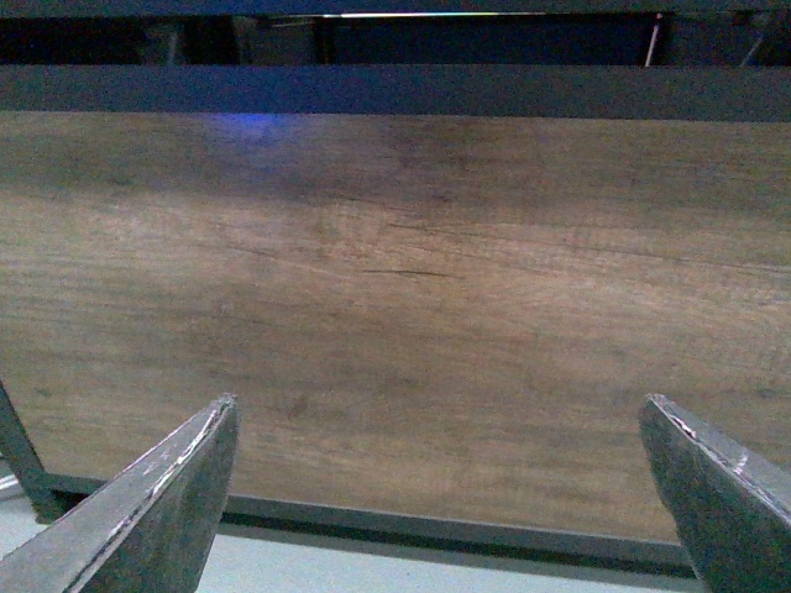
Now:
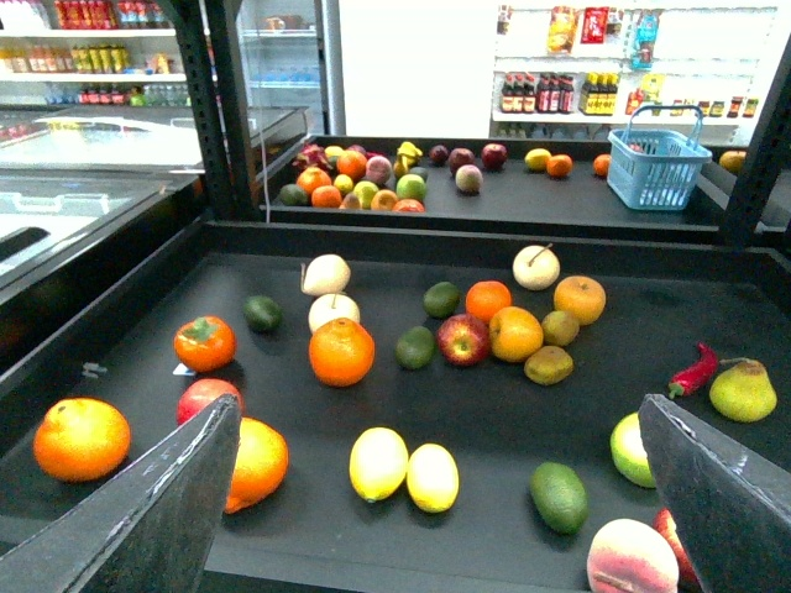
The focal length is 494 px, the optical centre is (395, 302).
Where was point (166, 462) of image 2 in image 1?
on the gripper
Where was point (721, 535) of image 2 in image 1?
on the gripper
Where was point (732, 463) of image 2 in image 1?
on the gripper
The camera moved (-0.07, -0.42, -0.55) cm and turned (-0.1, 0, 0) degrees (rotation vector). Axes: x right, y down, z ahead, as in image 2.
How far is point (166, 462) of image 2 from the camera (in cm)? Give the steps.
Same point in image 1: it moves with the camera, so can't triangulate
Depth: about 7.8 cm
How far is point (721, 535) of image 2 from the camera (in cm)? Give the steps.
Same point in image 1: it moves with the camera, so can't triangulate
Depth: about 8.0 cm
